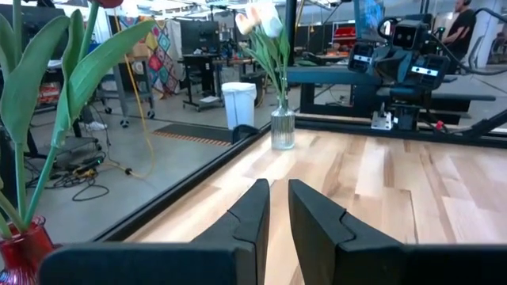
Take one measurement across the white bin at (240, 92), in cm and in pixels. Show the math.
Actual size ≈ 38.0 cm
Edge pixels: (225, 106), (253, 102)
Size in the image = √((253 - 225)² + (106 - 102)²) = 28 px
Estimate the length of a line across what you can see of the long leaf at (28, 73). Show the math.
Actual size ≈ 8.2 cm
Edge pixels: (8, 131), (47, 23)
Size in the image = √((47 - 8)² + (131 - 23)²) = 115 px
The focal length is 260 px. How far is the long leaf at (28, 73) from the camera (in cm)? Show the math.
Depth = focal length × actual size / size in the image = 260 × 8.2 / 115 = 18.5 cm
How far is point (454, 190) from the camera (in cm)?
43.2
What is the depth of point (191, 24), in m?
4.283
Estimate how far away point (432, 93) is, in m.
0.908
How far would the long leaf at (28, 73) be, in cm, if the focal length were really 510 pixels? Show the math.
Depth = focal length × actual size / size in the image = 510 × 8.2 / 115 = 36.4 cm
